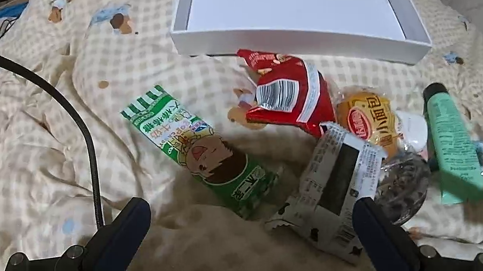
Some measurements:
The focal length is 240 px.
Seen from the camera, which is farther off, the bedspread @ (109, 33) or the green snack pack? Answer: The bedspread
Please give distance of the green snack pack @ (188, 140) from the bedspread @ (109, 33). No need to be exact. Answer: 6 inches
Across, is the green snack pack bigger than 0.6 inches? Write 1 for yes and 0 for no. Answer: 1
